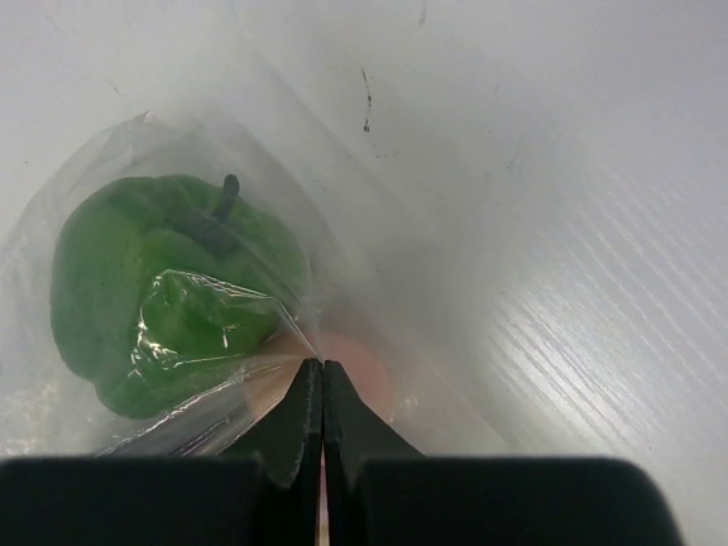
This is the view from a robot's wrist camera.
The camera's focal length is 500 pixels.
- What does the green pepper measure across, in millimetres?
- 81 millimetres
